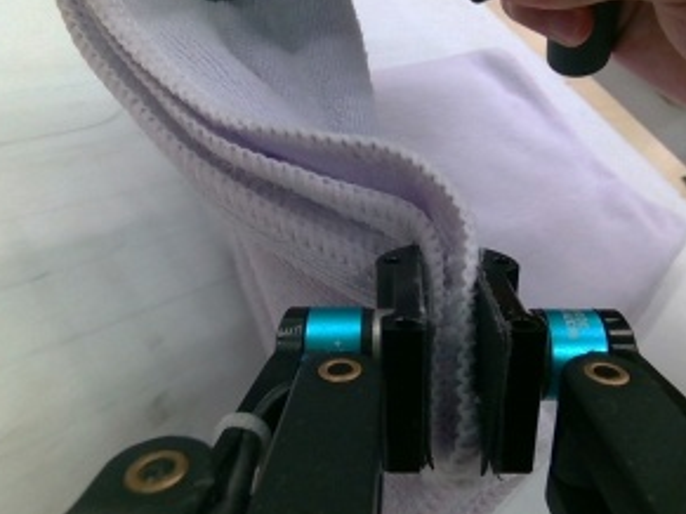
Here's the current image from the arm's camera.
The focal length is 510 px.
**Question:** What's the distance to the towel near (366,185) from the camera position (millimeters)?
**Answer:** Looks like 100 mm.

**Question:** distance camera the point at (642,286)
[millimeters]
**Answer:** The depth is 273 mm.

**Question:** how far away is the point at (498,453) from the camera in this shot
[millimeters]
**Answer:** I'd say 76 mm.

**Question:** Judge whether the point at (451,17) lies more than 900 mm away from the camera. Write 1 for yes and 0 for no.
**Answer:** 0

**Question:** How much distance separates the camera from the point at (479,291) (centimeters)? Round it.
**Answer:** 9 cm.

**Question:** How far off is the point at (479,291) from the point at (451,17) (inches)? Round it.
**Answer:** Looks like 14 in.

